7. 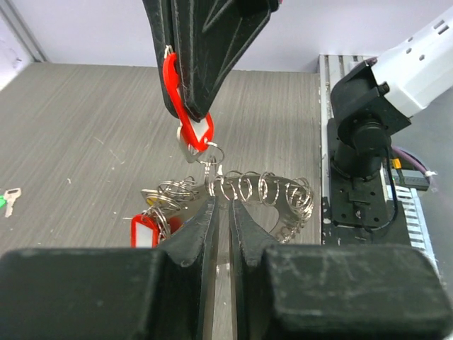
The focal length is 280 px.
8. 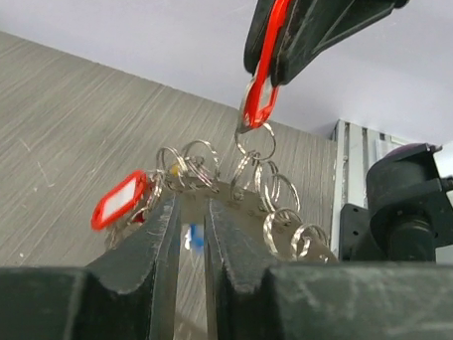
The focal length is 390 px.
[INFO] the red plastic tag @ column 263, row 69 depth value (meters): 0.129
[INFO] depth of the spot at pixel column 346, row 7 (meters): 0.162
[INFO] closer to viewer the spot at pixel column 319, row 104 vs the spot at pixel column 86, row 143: spot at pixel column 86, row 143
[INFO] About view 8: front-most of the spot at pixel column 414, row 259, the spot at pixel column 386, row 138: spot at pixel column 414, row 259
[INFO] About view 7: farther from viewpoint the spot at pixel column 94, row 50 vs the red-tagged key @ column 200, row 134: spot at pixel column 94, row 50
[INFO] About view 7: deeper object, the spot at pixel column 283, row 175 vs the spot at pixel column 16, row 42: spot at pixel column 16, row 42
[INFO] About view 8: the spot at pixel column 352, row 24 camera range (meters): 0.159
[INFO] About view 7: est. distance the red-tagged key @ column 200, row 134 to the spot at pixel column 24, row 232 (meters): 0.397
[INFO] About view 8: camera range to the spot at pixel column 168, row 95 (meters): 0.621
